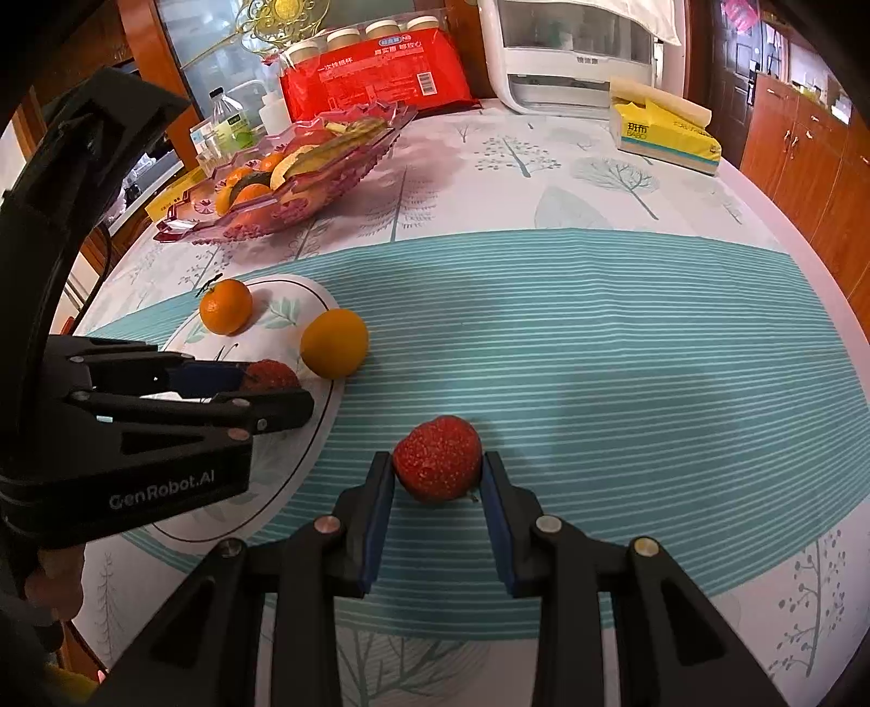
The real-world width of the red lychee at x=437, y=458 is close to 3.1 cm.
